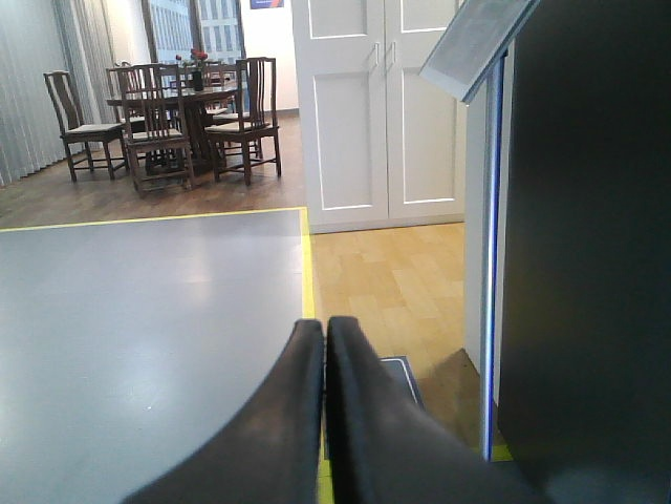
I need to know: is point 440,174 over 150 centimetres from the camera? Yes.
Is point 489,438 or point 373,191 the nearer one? Point 489,438.
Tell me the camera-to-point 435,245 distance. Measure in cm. 277 centimetres.
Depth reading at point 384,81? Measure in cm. 288 centimetres.
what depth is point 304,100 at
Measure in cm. 287 centimetres.
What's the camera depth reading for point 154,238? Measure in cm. 312 centimetres.
